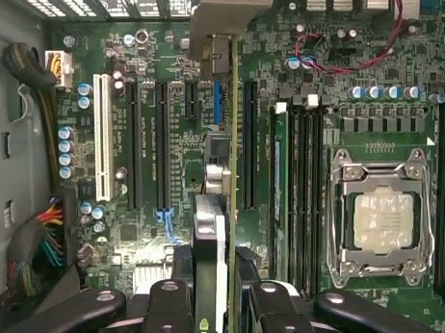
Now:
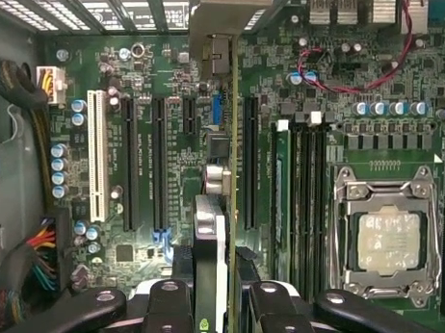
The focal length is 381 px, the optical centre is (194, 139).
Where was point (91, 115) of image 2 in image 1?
[97, 98]
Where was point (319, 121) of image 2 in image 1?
[316, 104]
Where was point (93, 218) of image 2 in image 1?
[99, 198]
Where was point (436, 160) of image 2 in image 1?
[429, 142]
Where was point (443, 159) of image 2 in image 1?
[436, 142]
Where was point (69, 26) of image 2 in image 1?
[76, 12]
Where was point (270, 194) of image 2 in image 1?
[269, 176]
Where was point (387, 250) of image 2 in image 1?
[382, 229]
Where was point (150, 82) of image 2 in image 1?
[154, 67]
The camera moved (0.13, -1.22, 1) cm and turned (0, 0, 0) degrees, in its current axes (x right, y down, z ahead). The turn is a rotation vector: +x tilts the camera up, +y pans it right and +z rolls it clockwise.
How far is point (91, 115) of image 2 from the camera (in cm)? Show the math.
Match in image 1: (97, 98)
Lens distortion: small
Corrected for the turn = (97, 98) rotated by (0, 0, 0) degrees = (97, 98)
Parallax in y = 98 - 115 = -17 px
Pixels from centre = 98 - 139 = -41 px
Depth = (focal length * move down - pixels from centre * move ahead) / parallax = (381 * (-1.22) - (-41) * 1) / (-17) = (-464.82 - (-41)) / (-17) = -423.82 / (-17) = 24.9 cm
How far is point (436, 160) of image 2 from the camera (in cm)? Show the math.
Match in image 1: (429, 142)
Lens distortion: small
Corrected for the turn = (429, 142) rotated by (0, 0, 0) degrees = (429, 142)
Parallax in y = 142 - 160 = -18 px
Pixels from centre = 142 - 139 = 3 px
Depth = (focal length * move down - pixels from centre * move ahead) / parallax = (381 * (-1.22) - 3 * 1) / (-18) = (-464.82 - 3) / (-18) = -467.82 / (-18) = 26.0 cm
